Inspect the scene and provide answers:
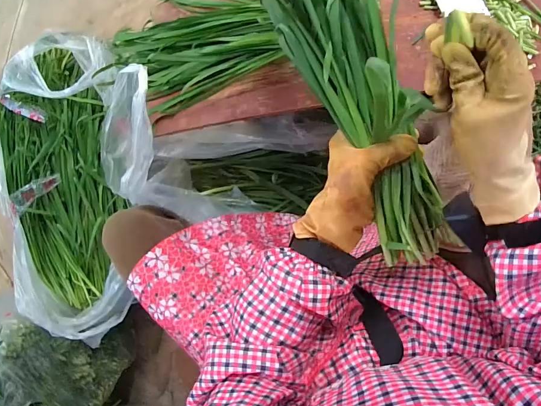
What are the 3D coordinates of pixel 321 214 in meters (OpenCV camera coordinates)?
(0.050, 0.012, 0.364)

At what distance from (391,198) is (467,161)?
130mm

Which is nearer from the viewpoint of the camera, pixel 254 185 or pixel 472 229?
pixel 472 229

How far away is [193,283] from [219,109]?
0.284 meters

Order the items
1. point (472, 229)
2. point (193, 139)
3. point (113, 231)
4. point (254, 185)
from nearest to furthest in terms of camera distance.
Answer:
1. point (472, 229)
2. point (113, 231)
3. point (193, 139)
4. point (254, 185)

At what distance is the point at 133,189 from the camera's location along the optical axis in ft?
1.862

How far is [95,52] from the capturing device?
2.080ft

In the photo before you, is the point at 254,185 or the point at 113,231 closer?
the point at 113,231

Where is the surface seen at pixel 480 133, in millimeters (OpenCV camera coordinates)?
(139, -46, 214)

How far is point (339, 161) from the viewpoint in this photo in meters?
0.369

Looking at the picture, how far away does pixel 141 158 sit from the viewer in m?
0.534

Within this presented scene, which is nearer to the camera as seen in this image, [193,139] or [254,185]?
[193,139]

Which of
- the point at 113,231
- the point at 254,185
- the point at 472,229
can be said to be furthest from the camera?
the point at 254,185

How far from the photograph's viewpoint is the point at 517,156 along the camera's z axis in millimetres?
219

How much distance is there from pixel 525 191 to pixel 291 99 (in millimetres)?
408

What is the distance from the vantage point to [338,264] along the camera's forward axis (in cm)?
37.2

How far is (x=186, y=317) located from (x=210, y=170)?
430 millimetres

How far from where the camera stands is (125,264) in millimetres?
497

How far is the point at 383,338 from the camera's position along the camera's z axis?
385mm

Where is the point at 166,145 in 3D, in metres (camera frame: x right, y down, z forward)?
(-0.206, -0.107, 0.693)

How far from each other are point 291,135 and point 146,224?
28.4 cm

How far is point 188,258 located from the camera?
501 millimetres

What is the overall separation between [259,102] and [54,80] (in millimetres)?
494
